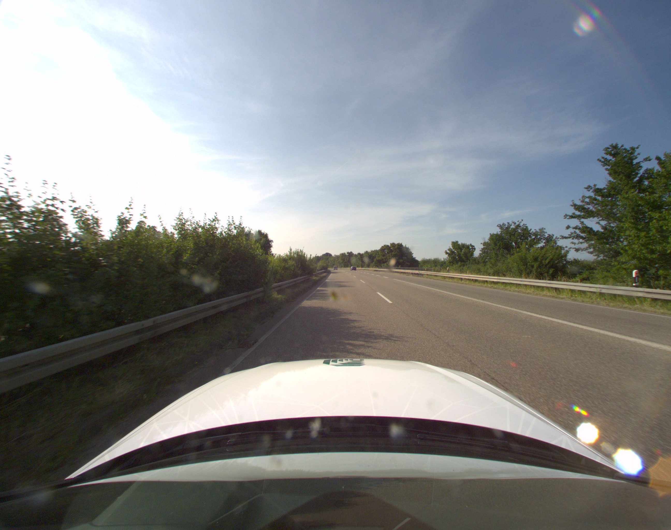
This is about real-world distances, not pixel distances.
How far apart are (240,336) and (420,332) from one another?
3987 mm

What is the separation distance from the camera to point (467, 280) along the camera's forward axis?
2200cm

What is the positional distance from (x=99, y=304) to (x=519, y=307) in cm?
1115

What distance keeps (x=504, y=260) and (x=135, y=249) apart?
26.7 meters

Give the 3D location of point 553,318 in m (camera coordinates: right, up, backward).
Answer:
(5.86, -1.50, -6.89)

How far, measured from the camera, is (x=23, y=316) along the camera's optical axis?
7.98ft

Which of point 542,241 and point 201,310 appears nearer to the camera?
point 201,310

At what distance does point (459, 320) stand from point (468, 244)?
31.7 m

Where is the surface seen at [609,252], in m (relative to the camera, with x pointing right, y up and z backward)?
(15.99, 0.66, -14.93)

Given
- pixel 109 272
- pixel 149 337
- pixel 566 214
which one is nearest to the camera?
pixel 109 272

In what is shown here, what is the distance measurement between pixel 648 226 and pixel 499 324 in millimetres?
15568

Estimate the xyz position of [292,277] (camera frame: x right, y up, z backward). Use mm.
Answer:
(-3042, -894, -15905)

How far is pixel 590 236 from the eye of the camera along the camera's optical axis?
15.9 m

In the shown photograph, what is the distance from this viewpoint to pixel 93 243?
133 inches

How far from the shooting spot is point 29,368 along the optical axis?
235 cm

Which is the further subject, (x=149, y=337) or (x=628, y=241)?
(x=628, y=241)

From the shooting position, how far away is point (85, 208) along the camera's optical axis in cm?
462

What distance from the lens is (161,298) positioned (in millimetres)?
3698

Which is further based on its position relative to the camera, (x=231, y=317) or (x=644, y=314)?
(x=644, y=314)

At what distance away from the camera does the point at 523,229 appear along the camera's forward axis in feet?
91.8

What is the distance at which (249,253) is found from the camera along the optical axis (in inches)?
286

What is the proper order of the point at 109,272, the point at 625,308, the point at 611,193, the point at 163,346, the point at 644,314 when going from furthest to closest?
the point at 611,193, the point at 625,308, the point at 644,314, the point at 163,346, the point at 109,272

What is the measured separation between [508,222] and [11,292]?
35290 millimetres
